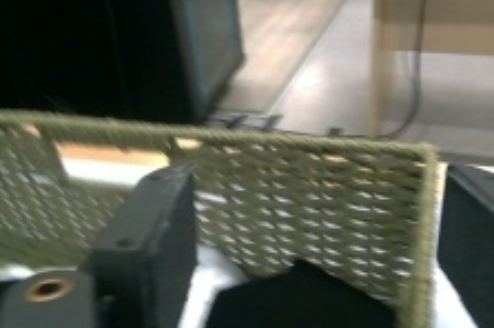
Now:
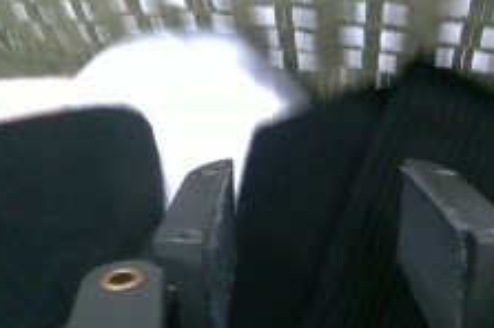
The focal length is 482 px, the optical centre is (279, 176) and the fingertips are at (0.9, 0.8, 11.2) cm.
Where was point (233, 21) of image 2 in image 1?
[213, 240]
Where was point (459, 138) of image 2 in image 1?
[320, 298]
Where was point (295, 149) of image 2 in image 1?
[236, 301]
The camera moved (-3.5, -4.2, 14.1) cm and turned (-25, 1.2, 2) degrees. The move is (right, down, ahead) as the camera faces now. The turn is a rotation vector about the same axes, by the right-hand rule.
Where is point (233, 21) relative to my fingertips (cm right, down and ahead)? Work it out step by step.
In image 1: (213, 240)
Lens distortion: small
Corrected for the turn = (213, 240) rotated by (25, -1.2, -2) degrees = (198, 27)
Disparity in x = 198 - 233 = -35 px
Pixels from centre = 198 - 279 = -81 px
Depth = (focal length · move right - pixels from centre · move ahead) / disparity = (482 · (-3.5) - (-81) · 14.1) / (-35) = (-1687 - (-1142.1)) / (-35) = -544.9 / (-35) = 15.6 cm
Right of the camera = (x - centre x) · depth / focal length = (233 - 279) · 15.6 / 482 = -1.5 cm
Down from the camera = (y - centre y) · depth / focal length = (21 - 176) · 15.6 / 482 = -5.0 cm
From the fingertips = (right, down, depth) - fingertips = (-1.5, -5.0, 15.6) - (0.9, 0.8, 11.2) = (-2.4, -5.8, 4.4) cm
Between the fingers? no
